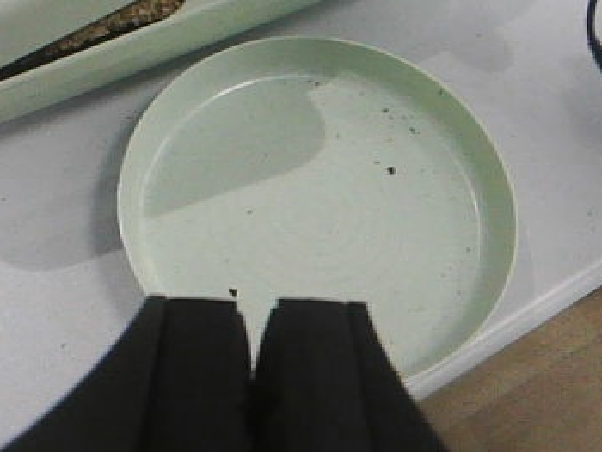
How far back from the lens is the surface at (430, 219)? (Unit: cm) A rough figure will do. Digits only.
41

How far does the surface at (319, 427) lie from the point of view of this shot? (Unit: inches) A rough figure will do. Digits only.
3

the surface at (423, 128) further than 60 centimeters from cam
No

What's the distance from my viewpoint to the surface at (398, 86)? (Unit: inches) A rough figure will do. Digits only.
17

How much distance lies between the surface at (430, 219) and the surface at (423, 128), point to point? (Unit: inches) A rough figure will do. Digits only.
2

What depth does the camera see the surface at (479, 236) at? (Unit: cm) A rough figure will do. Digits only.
41

